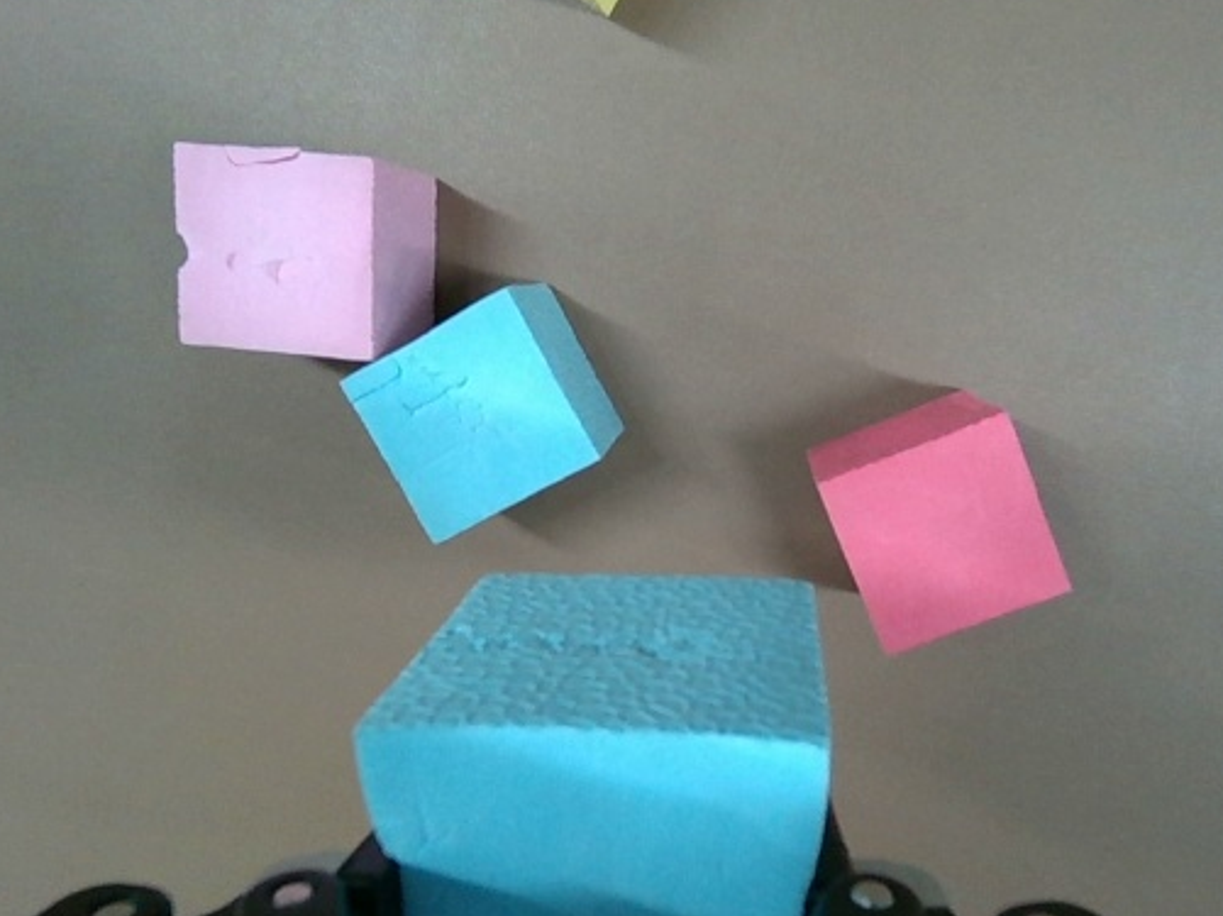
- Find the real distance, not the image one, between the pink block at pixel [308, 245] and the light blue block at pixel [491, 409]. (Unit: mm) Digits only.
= 72
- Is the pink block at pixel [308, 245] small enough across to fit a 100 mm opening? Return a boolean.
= true
